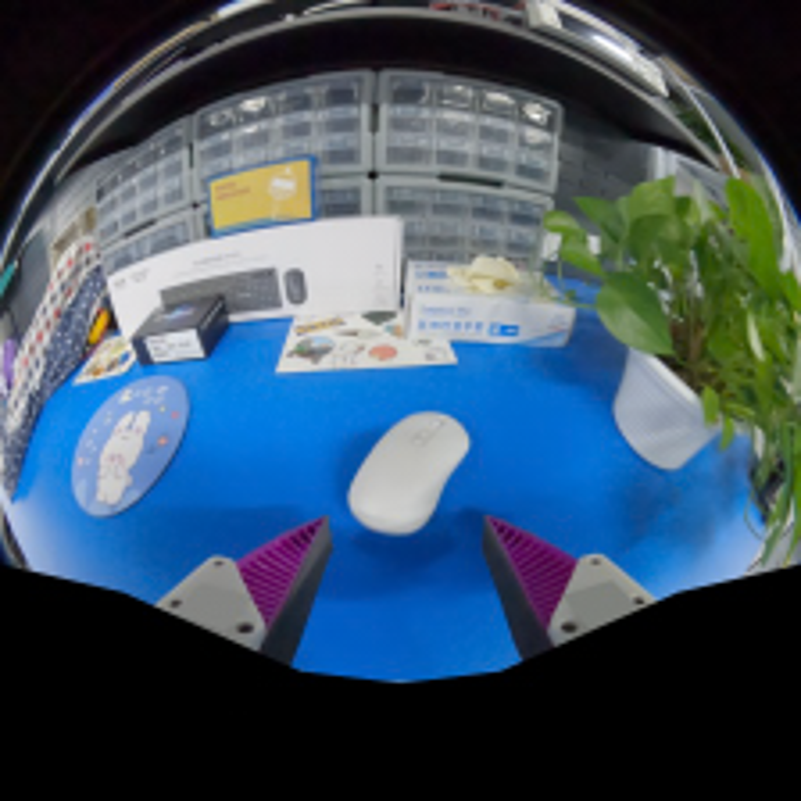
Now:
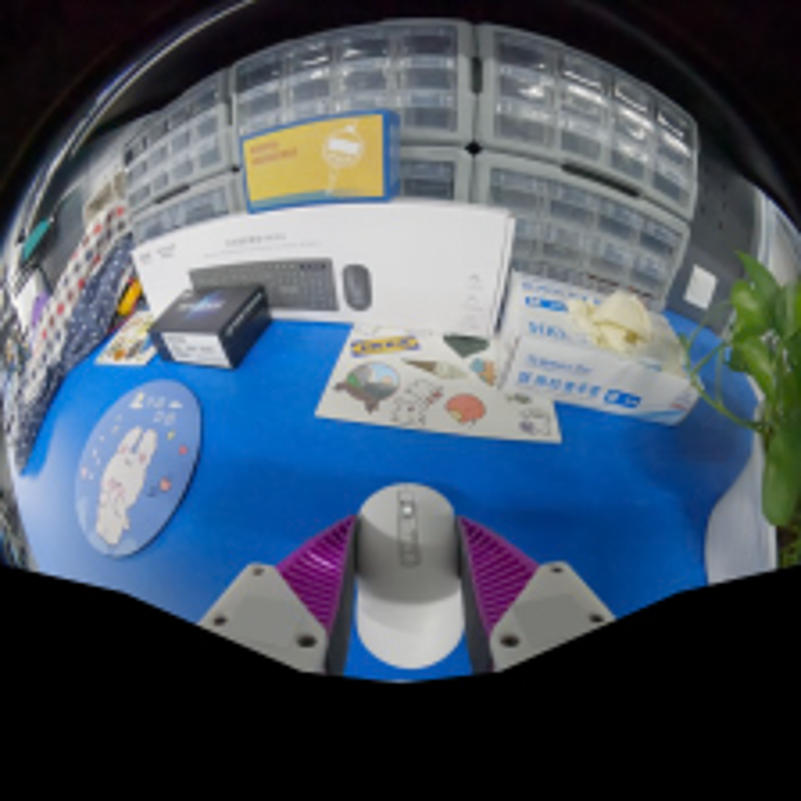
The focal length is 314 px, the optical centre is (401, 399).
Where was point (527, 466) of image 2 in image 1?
[433, 379]
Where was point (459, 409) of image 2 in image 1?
[378, 353]
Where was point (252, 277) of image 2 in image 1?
[213, 289]
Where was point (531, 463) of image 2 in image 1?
[436, 377]
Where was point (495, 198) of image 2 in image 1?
[390, 209]
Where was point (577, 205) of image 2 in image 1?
[453, 203]
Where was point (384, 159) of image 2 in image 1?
[311, 191]
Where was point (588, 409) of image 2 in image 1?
[478, 342]
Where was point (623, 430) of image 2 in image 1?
[511, 353]
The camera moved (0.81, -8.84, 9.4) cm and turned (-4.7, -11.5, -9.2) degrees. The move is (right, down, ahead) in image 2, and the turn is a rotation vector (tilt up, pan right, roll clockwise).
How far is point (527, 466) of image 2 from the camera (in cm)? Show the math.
Match in image 1: (433, 379)
Lens distortion: too large to triangulate
Estimated depth: about 22.3 cm
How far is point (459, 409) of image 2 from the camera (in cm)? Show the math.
Match in image 1: (378, 353)
Lens distortion: small
With the camera's turn undone = (378, 353) rotated by (4.7, 11.5, 9.2) degrees = (451, 328)
Shift in y = 328 - 409 = -81 px
Pixels from centre = 328 - 399 = -71 px
Depth = (focal length * move down - pixels from centre * move ahead) / shift = (314 * (-8.84) - (-71) * 9.4) / (-81) = (-2775.76 - (-667.4)) / (-81) = -2108.36 / (-81) = 26.0 cm
